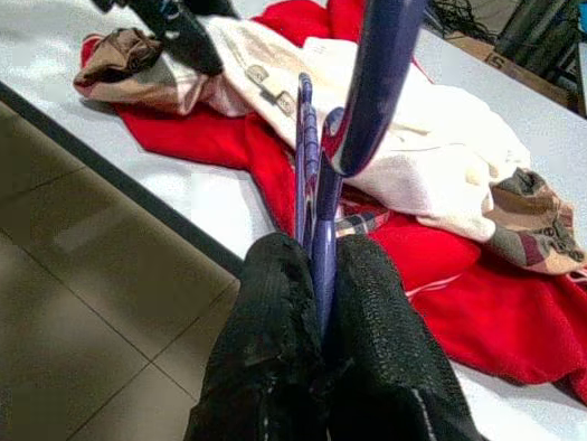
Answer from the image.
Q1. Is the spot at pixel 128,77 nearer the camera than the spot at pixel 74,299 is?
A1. yep

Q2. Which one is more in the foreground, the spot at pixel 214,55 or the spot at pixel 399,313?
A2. the spot at pixel 399,313

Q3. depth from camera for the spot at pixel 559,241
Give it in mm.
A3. approx. 365 mm

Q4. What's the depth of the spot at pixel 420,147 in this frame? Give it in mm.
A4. approx. 358 mm

